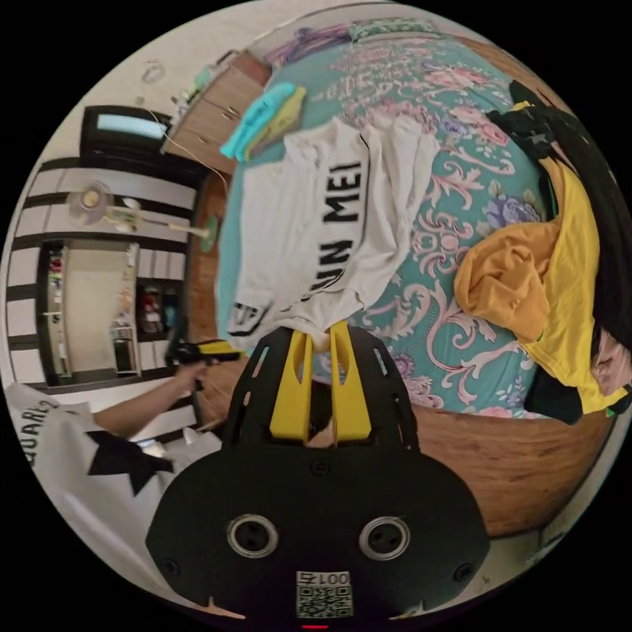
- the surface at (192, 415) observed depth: 2556 mm
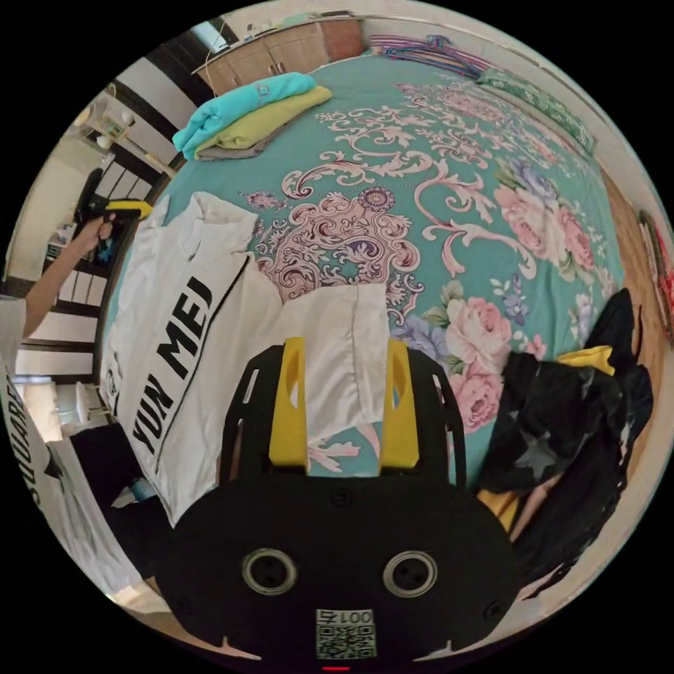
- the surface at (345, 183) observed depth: 263 mm
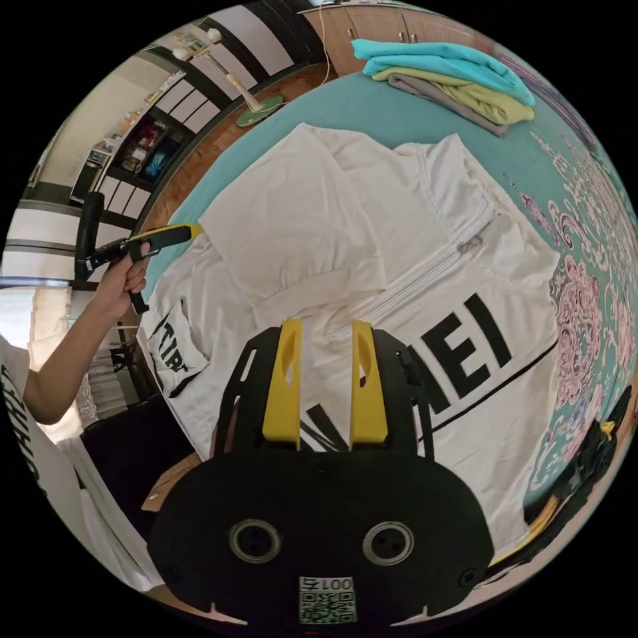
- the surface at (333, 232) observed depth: 207 mm
